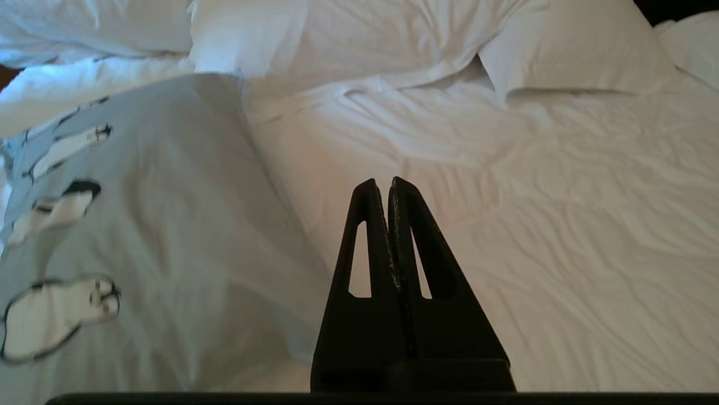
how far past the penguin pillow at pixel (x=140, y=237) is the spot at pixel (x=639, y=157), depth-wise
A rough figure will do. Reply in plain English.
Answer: Roughly 31 centimetres.
